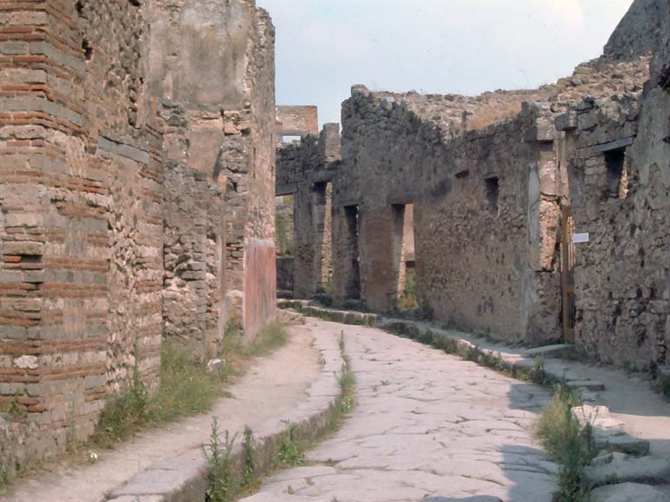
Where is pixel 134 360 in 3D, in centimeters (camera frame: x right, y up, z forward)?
(-150, -82, 721)

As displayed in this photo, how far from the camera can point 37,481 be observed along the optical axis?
525cm

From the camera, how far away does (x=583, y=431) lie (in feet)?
21.4

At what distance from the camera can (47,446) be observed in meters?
5.64

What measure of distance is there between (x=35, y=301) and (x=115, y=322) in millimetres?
1201

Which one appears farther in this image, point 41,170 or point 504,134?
point 504,134

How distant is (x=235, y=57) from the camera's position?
45.2ft

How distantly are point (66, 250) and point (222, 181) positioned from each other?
7323 millimetres

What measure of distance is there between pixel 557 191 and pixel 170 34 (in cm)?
593

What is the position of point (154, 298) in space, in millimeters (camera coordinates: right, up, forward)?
(-1454, -383, 7787)

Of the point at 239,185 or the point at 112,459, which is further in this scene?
the point at 239,185

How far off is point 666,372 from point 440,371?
12.1 ft

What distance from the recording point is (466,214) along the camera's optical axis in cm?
1650

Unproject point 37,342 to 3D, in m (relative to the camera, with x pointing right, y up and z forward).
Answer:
(-1.74, -0.54, 5.66)

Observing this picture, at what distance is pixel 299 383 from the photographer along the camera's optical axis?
10.4 meters

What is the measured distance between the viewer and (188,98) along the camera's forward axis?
1377 centimetres

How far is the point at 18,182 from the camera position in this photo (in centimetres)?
572

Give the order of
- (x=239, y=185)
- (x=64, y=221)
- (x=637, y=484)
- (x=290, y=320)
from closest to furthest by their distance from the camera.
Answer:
(x=637, y=484) < (x=64, y=221) < (x=239, y=185) < (x=290, y=320)

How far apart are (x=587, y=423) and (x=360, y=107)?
53.2ft

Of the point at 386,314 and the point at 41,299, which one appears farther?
the point at 386,314

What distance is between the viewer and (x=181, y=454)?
6.01 meters

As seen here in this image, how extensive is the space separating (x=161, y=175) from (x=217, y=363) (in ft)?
8.75

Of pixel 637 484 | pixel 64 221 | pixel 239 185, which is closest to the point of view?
pixel 637 484
